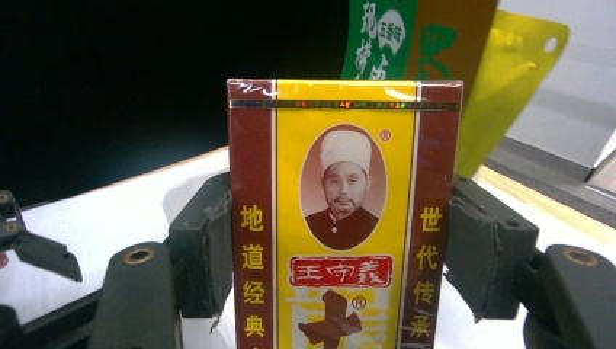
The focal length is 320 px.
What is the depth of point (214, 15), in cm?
108.3
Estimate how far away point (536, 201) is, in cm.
38.6
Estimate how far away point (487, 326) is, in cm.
24.3
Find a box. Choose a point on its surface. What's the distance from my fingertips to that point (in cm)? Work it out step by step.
Where the fingertips would meet: pixel (332, 192), depth ~ 11.2 cm
Box: pixel (343, 144), depth ~ 8.0 cm
Forward = object depth - fingertip depth = 8.0 - 11.2 = -3.2 cm
Right of the fingertips ~ 0.0 cm
Down from the fingertips ~ -1.4 cm
Total distance = sqrt(forward**2 + right**2 + down**2) = sqrt((-3.2)**2 + 0.0**2 + (-1.4)**2) = 3.5 cm
